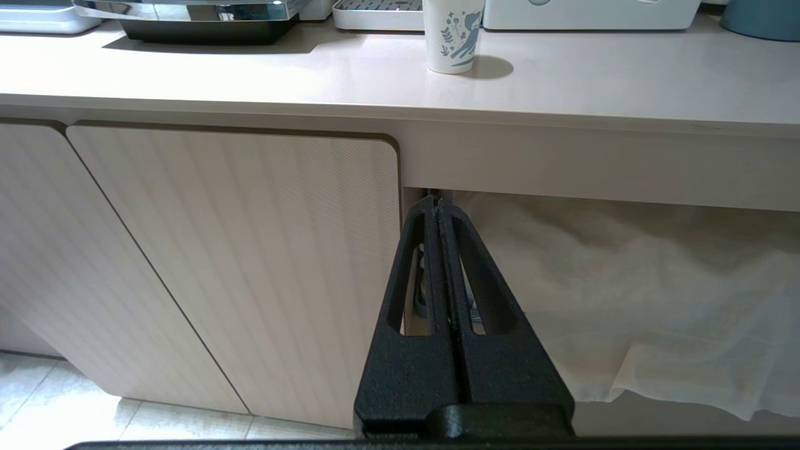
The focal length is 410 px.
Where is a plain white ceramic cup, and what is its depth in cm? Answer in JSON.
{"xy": [454, 52], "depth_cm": 44.4}
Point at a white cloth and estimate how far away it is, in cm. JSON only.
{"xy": [654, 285], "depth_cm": 66.2}
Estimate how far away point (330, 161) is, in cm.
45.6
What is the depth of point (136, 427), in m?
1.05
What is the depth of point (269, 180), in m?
0.49
